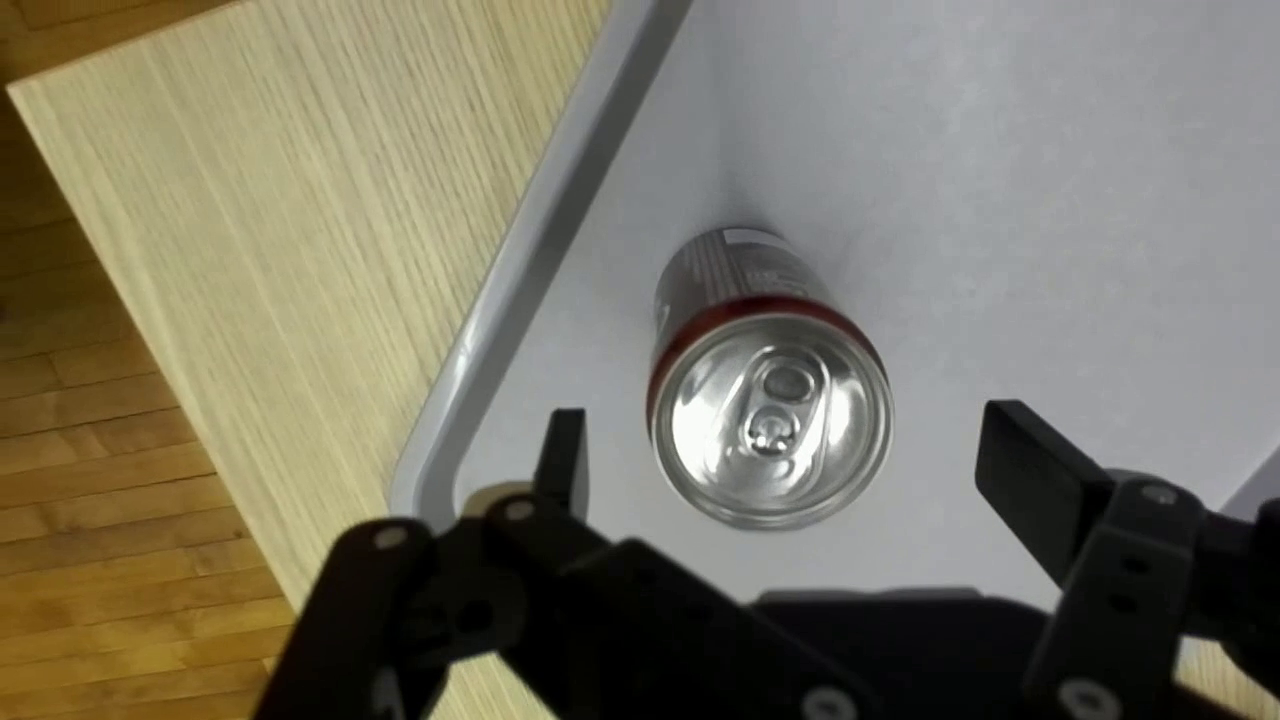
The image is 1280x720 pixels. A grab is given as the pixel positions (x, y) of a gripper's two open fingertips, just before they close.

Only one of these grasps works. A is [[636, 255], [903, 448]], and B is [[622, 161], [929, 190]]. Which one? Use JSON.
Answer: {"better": "A", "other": "misses"}

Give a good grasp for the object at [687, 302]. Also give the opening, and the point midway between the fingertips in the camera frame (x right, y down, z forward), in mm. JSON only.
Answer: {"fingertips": [[616, 408], [905, 336]], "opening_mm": 77, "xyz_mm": [29, 6, 191]}

